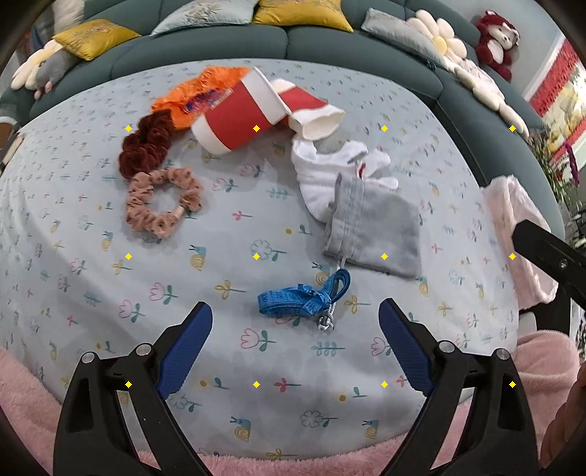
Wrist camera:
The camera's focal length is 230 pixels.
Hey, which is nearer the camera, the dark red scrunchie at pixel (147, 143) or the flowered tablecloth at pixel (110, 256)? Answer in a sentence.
Checking the dark red scrunchie at pixel (147, 143) against the flowered tablecloth at pixel (110, 256), the one with less depth is the flowered tablecloth.
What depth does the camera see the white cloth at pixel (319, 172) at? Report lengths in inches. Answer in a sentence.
From the viewpoint of this photo, the white cloth at pixel (319, 172) is 7.7 inches away.
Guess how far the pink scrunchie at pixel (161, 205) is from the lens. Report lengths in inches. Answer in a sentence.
In camera coordinates, the pink scrunchie at pixel (161, 205) has a depth of 7.0 inches.
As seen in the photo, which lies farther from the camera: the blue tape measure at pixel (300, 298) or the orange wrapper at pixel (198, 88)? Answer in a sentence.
Measured from the camera, the farther of the blue tape measure at pixel (300, 298) and the orange wrapper at pixel (198, 88) is the orange wrapper.
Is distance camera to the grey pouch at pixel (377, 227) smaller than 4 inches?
Nope.
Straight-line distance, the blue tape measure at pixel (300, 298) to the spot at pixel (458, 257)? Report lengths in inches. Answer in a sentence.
The distance from the blue tape measure at pixel (300, 298) to the spot at pixel (458, 257) is 7.4 inches.
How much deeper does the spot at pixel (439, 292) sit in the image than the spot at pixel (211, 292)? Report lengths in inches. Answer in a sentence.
From the camera, the spot at pixel (439, 292) is more distant than the spot at pixel (211, 292) by 1.0 inches.
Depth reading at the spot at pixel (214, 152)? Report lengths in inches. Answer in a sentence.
The camera is separated from the spot at pixel (214, 152) by 7.8 inches.
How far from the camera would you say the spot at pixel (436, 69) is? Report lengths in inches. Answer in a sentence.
The camera depth at the spot at pixel (436, 69) is 29.2 inches.
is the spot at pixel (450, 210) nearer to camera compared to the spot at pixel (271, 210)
Nope.
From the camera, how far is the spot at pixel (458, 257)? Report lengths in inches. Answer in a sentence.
Relative to the camera, the spot at pixel (458, 257) sits at a depth of 7.9 inches.
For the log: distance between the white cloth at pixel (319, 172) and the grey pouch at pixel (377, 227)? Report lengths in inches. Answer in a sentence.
The distance of the white cloth at pixel (319, 172) from the grey pouch at pixel (377, 227) is about 2.8 inches.
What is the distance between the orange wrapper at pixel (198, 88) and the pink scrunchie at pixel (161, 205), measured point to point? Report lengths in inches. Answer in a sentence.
Taking depth into account, the orange wrapper at pixel (198, 88) and the pink scrunchie at pixel (161, 205) are 7.3 inches apart.
